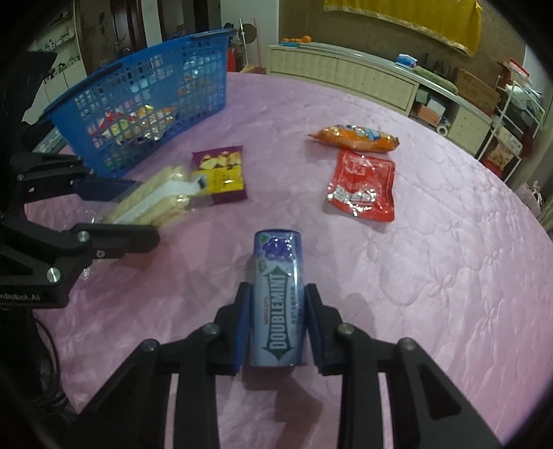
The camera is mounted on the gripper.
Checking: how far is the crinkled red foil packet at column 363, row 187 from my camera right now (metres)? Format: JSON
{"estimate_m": 0.170}

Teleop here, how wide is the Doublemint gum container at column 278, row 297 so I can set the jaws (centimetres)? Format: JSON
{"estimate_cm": 2.6}

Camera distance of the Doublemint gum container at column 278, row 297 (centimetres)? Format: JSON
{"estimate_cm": 10.2}

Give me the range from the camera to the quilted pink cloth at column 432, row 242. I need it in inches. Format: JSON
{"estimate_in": 5.8}

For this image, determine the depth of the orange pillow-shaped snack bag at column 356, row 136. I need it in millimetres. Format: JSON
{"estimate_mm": 195}

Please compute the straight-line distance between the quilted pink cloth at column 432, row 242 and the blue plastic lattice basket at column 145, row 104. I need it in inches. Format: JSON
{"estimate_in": 12.2}

